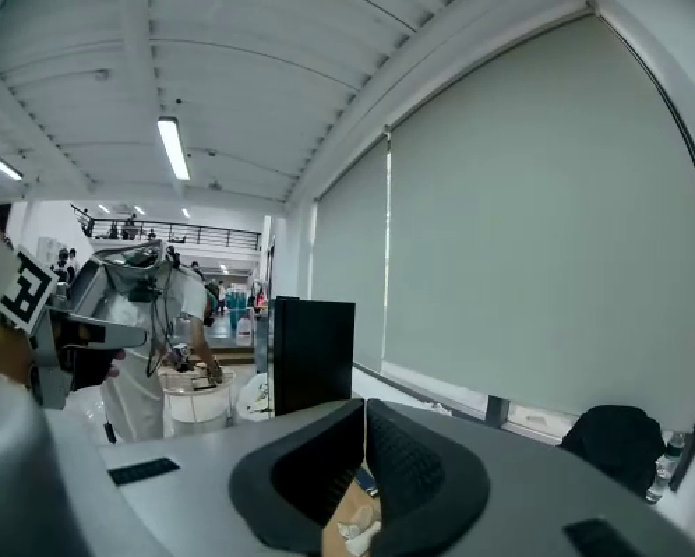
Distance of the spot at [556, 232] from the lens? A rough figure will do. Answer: about 60 cm
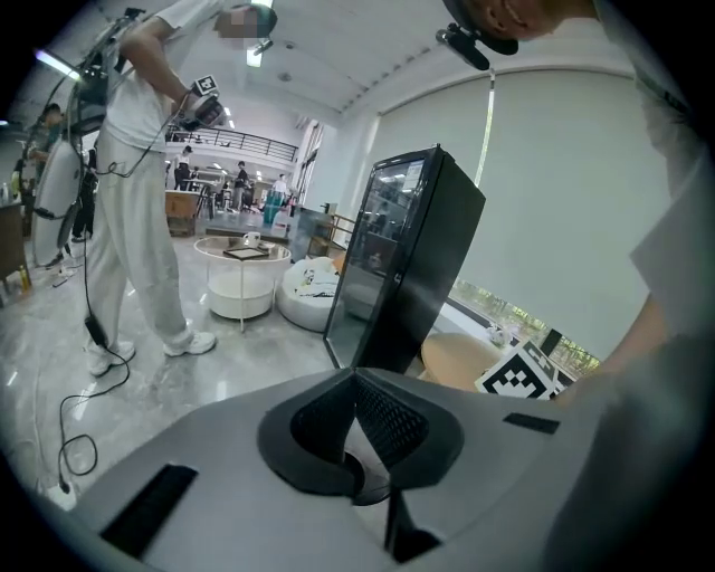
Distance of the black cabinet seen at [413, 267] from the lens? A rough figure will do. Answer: about 55 cm
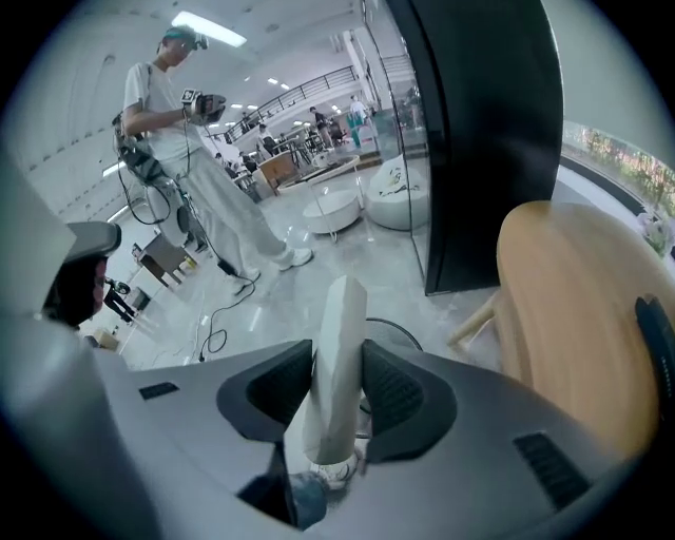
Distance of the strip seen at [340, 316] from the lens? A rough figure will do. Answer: about 10 cm
